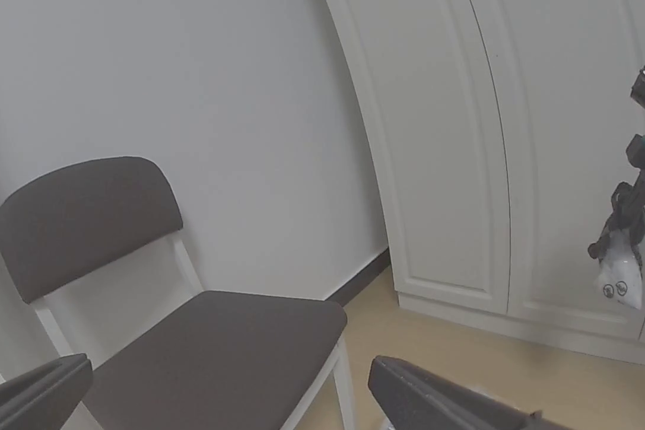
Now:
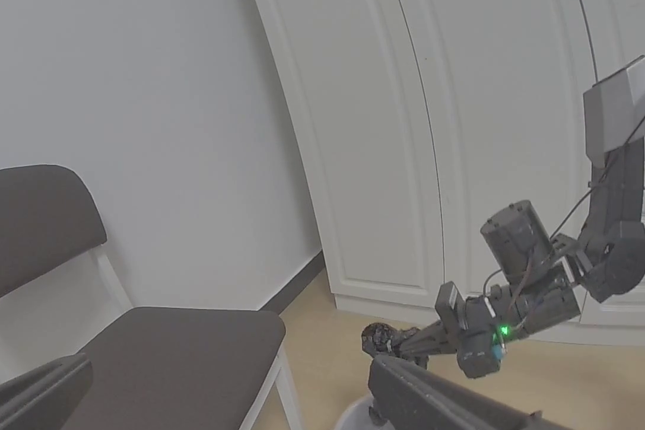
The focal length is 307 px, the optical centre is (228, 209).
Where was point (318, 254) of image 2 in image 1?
[385, 251]
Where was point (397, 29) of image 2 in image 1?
[467, 25]
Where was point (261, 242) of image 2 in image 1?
[328, 235]
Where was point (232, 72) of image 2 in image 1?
[303, 66]
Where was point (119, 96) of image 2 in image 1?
[195, 93]
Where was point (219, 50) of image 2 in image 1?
[290, 45]
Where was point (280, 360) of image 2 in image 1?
[339, 350]
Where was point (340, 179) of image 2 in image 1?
[409, 176]
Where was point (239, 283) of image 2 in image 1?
[304, 274]
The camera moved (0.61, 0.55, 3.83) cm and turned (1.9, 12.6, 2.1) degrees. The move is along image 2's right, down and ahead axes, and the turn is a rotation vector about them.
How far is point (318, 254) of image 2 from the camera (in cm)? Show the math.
Match in image 1: (385, 251)
Lens distortion: too large to triangulate
Estimated depth ≈ 142.3 cm
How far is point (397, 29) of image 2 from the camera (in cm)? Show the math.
Match in image 1: (467, 25)
Lens distortion: too large to triangulate
Estimated depth ≈ 60.5 cm
